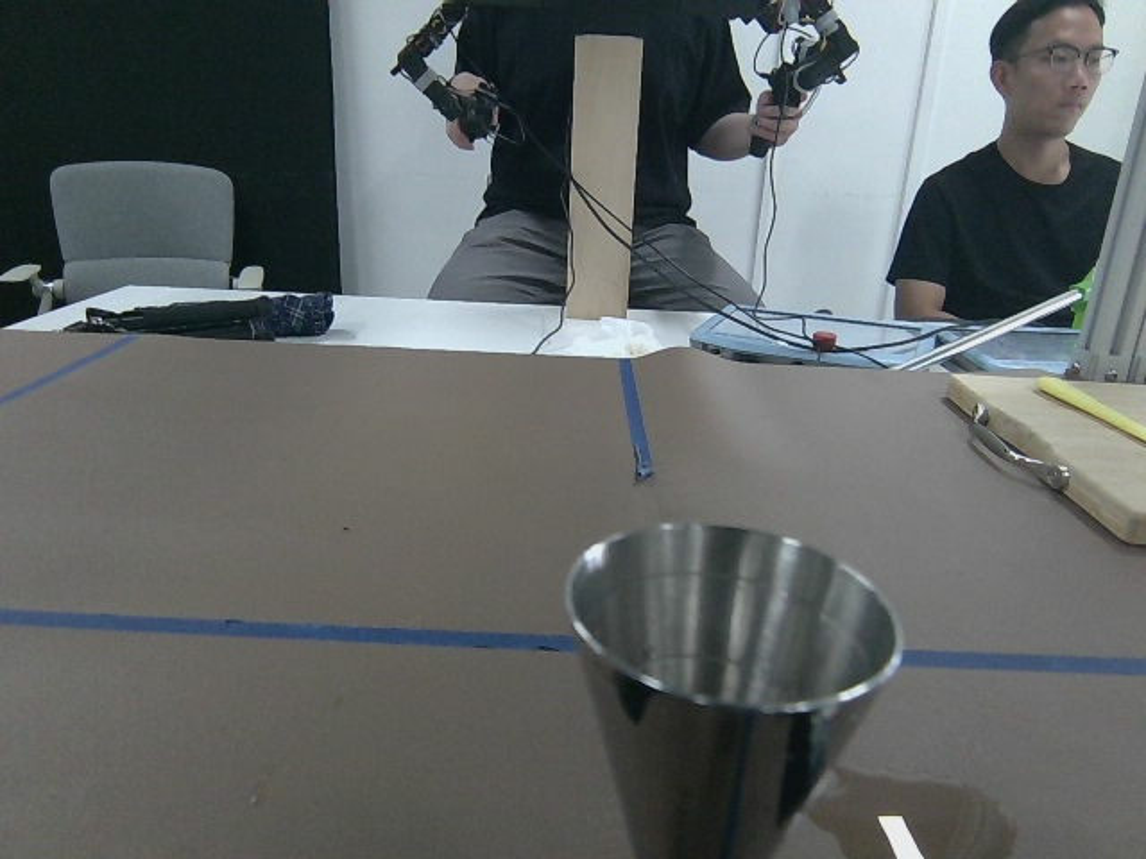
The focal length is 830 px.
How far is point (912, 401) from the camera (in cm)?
60.6
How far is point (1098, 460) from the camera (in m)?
0.459
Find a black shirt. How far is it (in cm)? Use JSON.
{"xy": [996, 237], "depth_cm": 164.3}
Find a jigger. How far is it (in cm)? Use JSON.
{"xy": [738, 652], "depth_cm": 14.4}
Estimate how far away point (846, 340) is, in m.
1.093
